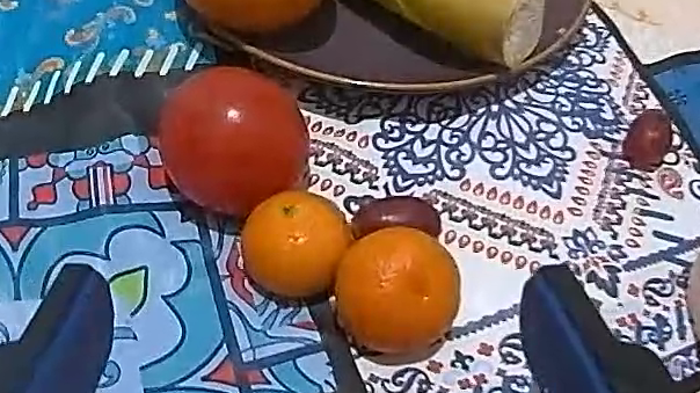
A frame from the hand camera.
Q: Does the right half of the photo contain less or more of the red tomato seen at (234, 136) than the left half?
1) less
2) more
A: 1)
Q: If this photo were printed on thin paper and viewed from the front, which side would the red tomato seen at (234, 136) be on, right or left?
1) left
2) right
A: 1)
